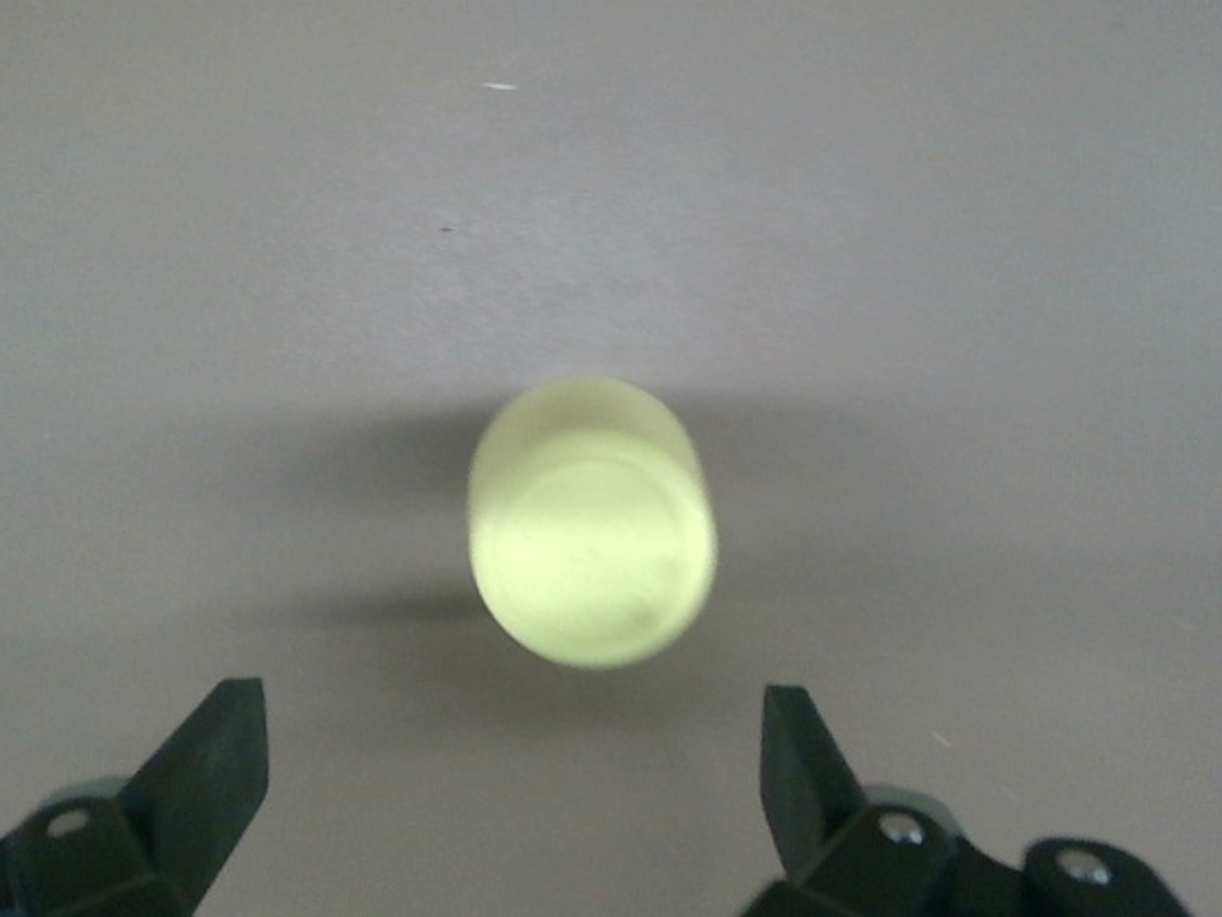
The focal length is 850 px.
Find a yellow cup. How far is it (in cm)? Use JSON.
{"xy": [595, 545], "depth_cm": 19.7}
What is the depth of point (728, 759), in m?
0.284
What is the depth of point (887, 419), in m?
0.279
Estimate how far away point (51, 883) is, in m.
0.096
